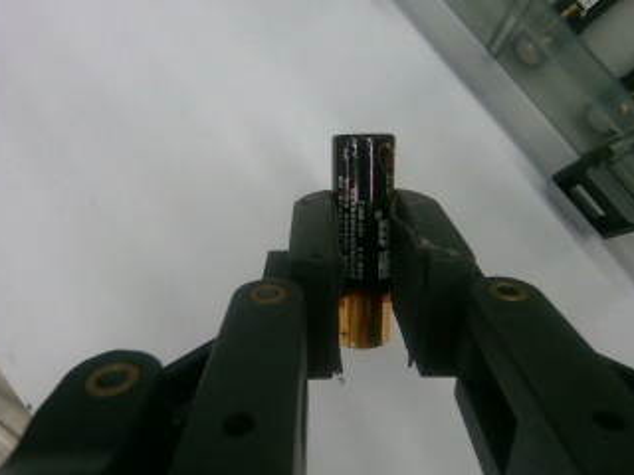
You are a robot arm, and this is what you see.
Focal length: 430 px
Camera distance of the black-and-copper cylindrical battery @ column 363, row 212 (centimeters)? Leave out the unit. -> 9.1
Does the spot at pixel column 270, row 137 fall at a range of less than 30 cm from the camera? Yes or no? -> Yes
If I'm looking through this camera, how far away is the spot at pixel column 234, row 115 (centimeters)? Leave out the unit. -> 15.9
